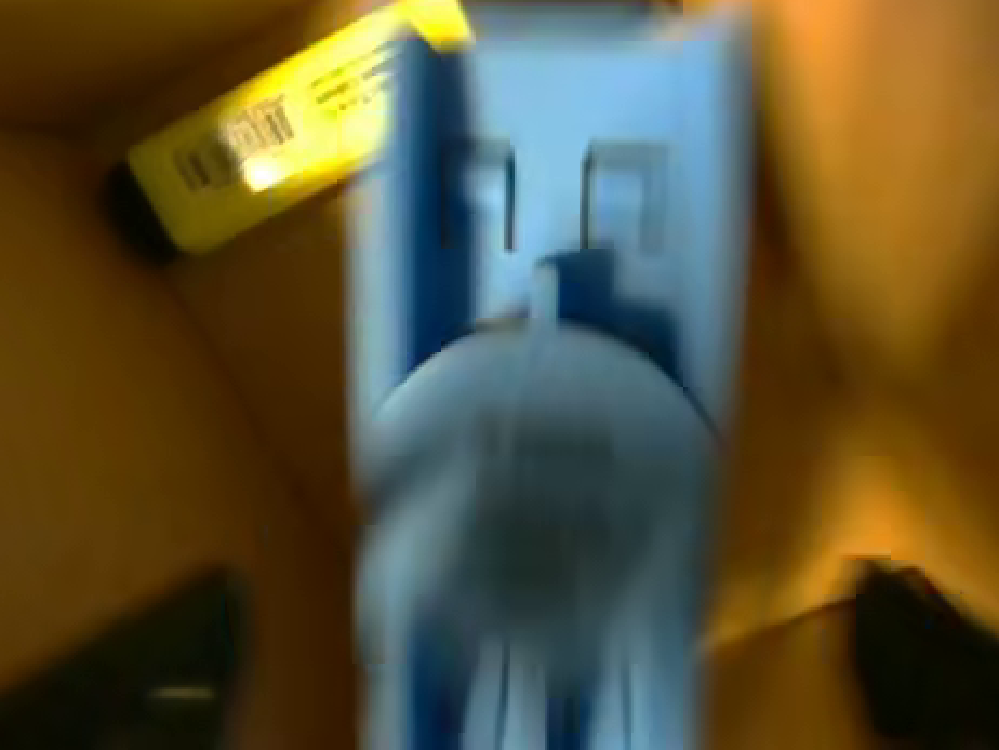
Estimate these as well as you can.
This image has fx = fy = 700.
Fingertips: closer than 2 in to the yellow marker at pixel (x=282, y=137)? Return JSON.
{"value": false}
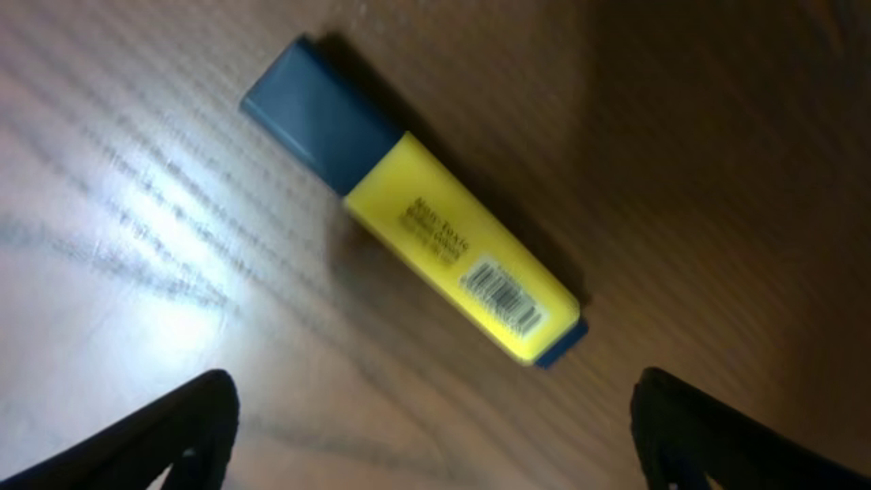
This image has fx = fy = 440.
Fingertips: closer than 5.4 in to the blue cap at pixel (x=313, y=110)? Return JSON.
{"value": true}
